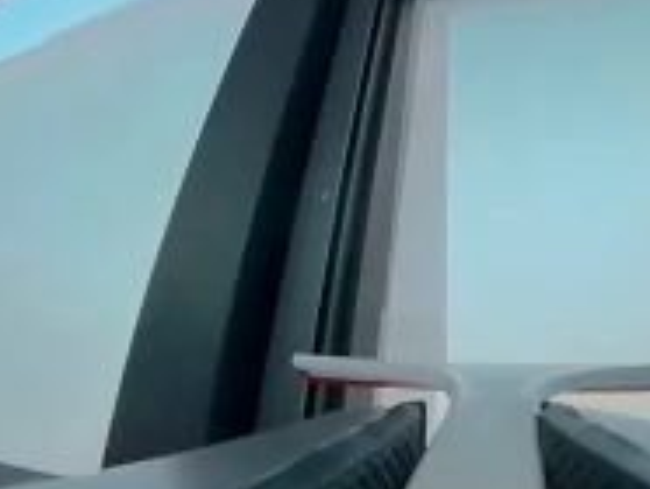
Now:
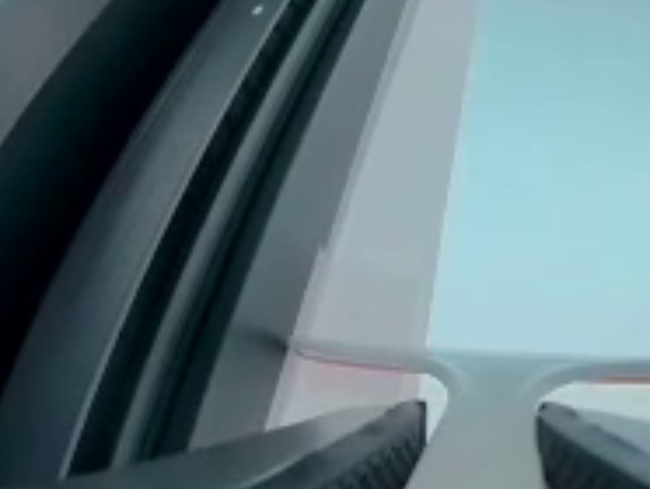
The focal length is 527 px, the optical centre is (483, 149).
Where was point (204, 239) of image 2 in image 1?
[335, 316]
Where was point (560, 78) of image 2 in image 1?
[508, 169]
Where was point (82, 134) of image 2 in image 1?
[264, 281]
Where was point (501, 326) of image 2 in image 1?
[489, 327]
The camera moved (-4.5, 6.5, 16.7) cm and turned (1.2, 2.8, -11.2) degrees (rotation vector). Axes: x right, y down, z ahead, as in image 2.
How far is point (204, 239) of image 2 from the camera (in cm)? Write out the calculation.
Match in image 1: (335, 316)
Lens distortion: too large to triangulate
Depth by eye: about 14.6 cm
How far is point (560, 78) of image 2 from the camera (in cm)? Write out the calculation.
Match in image 1: (508, 169)
Lens distortion: small
Corrected for the turn = (508, 169) rotated by (-1.2, -2.8, 11.2) degrees = (477, 182)
Disparity in y = 182 - 78 = 104 px
Pixels from centre = 182 - 149 = 33 px
Depth = (focal length * move down - pixels from centre * move ahead) / disparity = (527 * 6.5 - 33 * 16.7) / 104 = (3425.5 - 551.1) / 104 = 2874.4 / 104 = 27.6 cm
